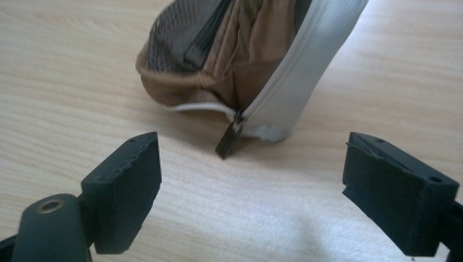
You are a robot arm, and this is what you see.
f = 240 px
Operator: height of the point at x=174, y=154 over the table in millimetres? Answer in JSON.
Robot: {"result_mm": 0}
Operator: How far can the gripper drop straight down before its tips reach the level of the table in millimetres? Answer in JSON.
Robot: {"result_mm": 44}
